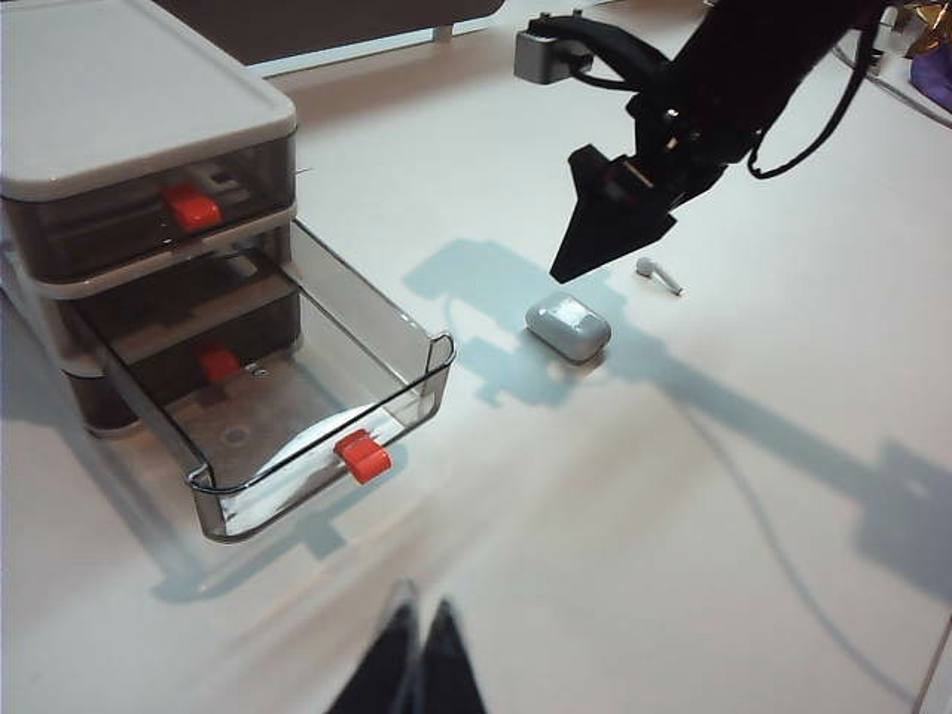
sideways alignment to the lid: left by 6.3 inches
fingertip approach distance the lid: 10.1 inches
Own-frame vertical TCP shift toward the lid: up
